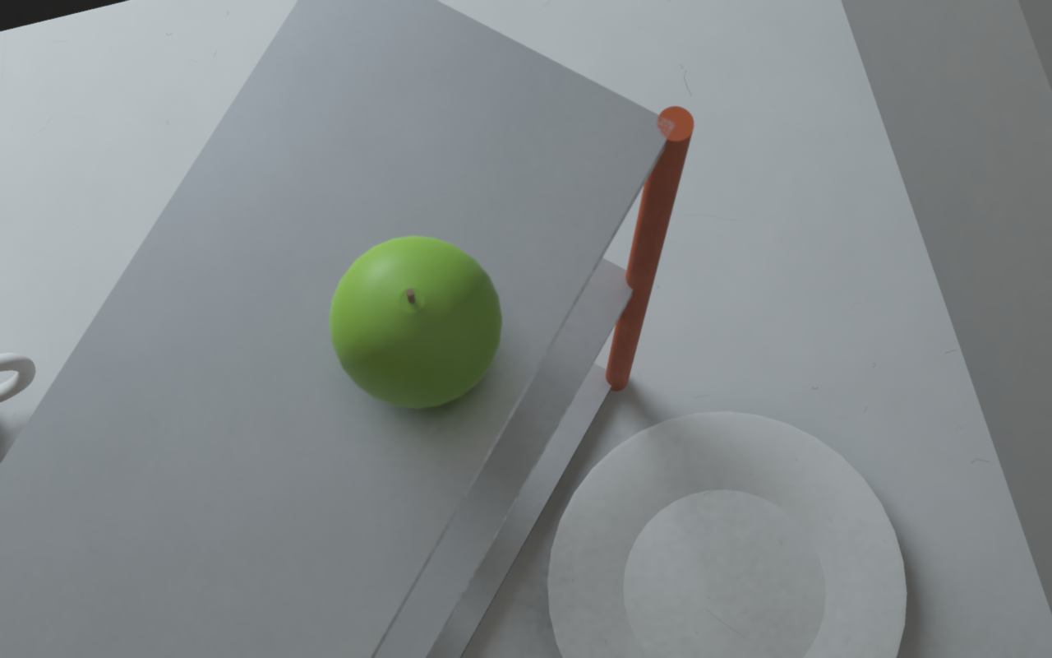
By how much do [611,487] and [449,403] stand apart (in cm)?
41.3

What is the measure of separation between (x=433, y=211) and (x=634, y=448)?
41.4cm

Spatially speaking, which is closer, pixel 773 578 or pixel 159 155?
pixel 773 578

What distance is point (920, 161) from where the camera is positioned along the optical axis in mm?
1086

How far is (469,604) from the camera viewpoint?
3.448 feet

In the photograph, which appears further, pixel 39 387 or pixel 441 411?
pixel 39 387

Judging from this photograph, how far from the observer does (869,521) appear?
106.0 cm

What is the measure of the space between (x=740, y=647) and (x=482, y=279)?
0.485 m

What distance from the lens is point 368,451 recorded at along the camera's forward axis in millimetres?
660

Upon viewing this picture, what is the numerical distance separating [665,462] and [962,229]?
8.54 inches

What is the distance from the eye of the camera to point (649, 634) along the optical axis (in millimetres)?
1054

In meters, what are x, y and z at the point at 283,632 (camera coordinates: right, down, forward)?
(-0.086, 0.107, 0.643)

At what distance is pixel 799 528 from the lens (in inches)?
42.14

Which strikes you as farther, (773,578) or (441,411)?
(773,578)

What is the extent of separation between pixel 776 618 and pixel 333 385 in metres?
0.469

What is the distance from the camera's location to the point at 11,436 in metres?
1.086

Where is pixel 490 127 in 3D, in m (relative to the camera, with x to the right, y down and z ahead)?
(-0.014, -0.077, 0.693)

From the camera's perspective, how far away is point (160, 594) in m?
0.647

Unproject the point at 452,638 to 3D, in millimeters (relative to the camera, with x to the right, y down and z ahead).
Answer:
(-42, 177, 1046)

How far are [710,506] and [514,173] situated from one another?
0.433 meters

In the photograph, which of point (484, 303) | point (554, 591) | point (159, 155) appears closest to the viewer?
point (484, 303)

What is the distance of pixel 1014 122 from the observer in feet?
3.022

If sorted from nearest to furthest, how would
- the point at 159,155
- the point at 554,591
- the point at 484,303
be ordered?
the point at 484,303, the point at 554,591, the point at 159,155
